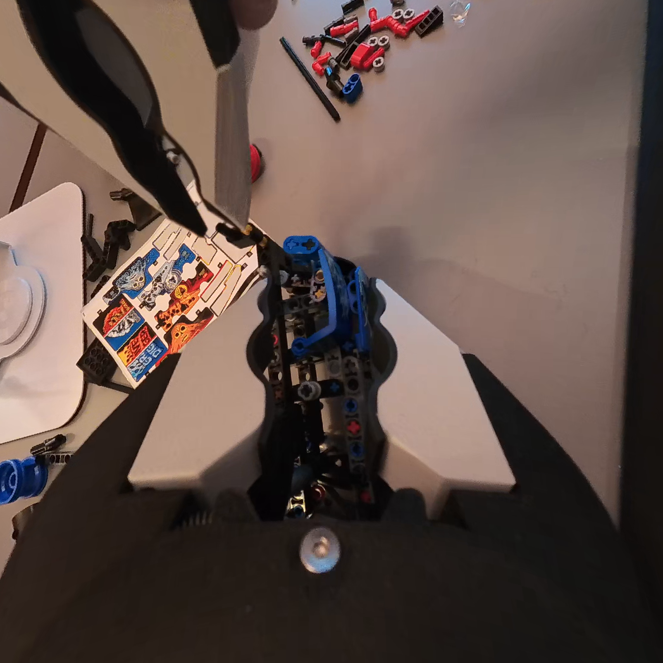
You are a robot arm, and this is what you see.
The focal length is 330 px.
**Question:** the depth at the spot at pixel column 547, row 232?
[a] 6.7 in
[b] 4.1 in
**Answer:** [a]

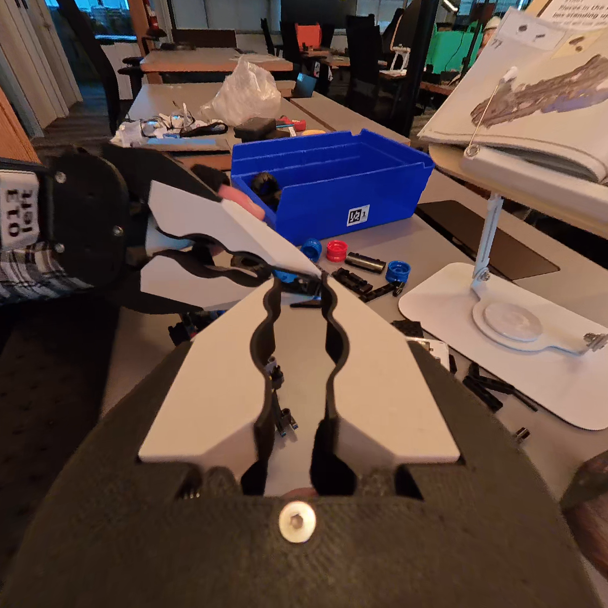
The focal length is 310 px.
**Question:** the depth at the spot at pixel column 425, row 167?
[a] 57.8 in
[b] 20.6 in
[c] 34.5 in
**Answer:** [b]

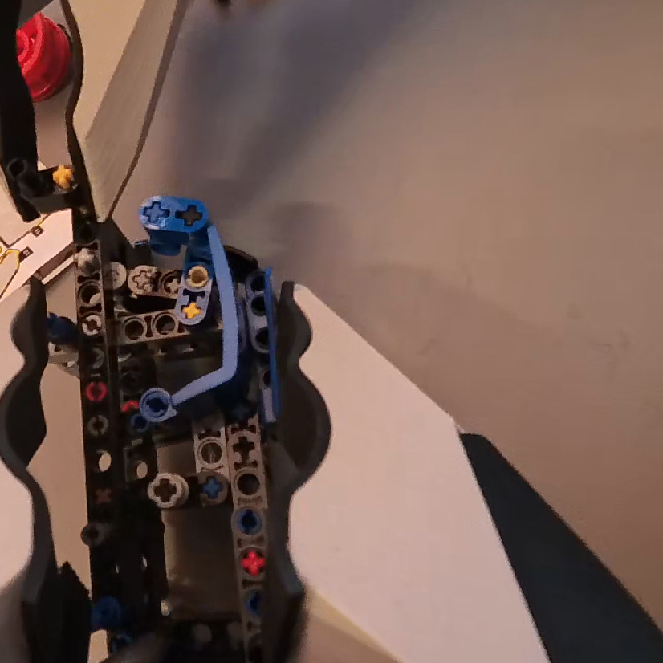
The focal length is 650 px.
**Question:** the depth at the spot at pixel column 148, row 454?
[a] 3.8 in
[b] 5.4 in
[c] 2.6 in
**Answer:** [b]

